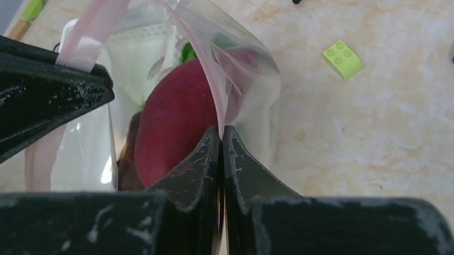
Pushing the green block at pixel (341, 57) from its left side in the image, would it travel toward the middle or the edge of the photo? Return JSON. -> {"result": "the edge"}
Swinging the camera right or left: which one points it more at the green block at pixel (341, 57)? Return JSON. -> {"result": "right"}
